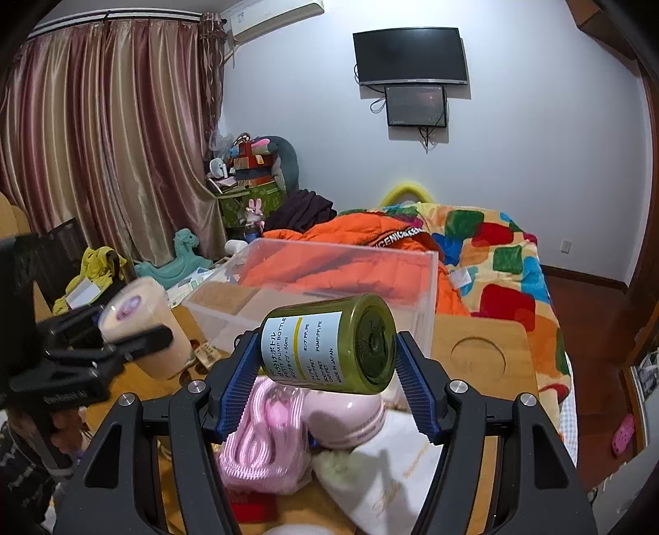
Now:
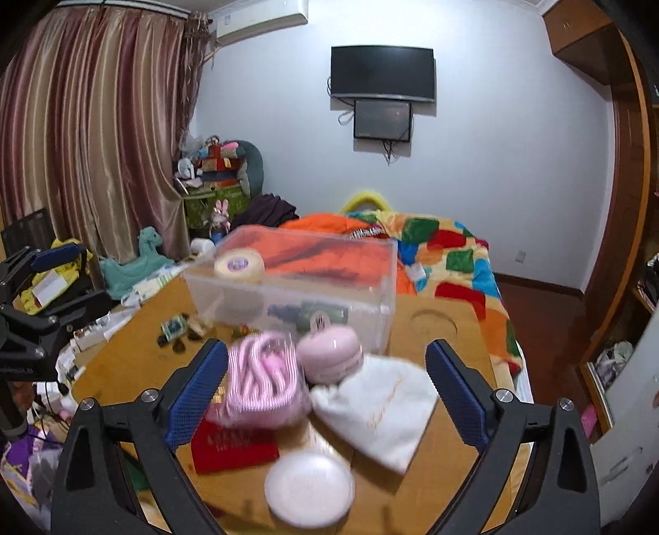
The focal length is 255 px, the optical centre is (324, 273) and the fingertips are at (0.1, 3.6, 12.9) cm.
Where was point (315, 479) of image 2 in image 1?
out of view
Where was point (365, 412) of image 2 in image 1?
[374, 490]
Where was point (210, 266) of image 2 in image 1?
[218, 290]
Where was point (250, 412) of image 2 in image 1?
[242, 479]
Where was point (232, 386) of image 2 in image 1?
[229, 443]
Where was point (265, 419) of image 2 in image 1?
[258, 487]
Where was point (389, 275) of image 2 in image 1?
[428, 292]
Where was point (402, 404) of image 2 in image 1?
[422, 480]
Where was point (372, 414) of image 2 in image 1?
[383, 493]
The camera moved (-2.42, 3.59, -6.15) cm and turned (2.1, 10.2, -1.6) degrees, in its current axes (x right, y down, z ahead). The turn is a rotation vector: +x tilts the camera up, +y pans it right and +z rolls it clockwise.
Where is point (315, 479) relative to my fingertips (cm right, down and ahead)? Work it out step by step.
In image 1: out of view, so can't triangulate
Estimated depth ≈ 13.4 cm
Right of the camera ≈ -0.6 cm
Down from the camera ≈ 14.3 cm
Offset = (right, down, depth) − fingertips = (-0.6, 14.3, 13.4) − (0.1, 3.6, 12.9) = (-0.7, 10.7, 0.5) cm
Between the fingers? no
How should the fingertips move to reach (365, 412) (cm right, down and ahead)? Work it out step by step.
In image 1: (374, 490)
Lens distortion: too large to triangulate
Estimated depth ≈ 17.4 cm
Right of the camera ≈ 3.1 cm
Down from the camera ≈ 10.7 cm
Offset = (right, down, depth) − fingertips = (3.1, 10.7, 17.4) − (0.1, 3.6, 12.9) = (3.0, 7.1, 4.5) cm
Between the fingers? no
